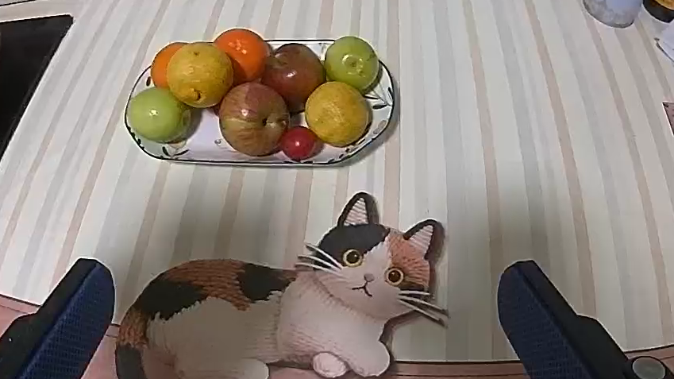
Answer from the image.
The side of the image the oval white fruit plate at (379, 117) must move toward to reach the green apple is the left.
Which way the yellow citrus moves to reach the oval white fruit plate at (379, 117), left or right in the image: right.
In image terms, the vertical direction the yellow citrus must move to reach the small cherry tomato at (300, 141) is down.
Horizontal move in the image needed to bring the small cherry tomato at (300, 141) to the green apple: left.
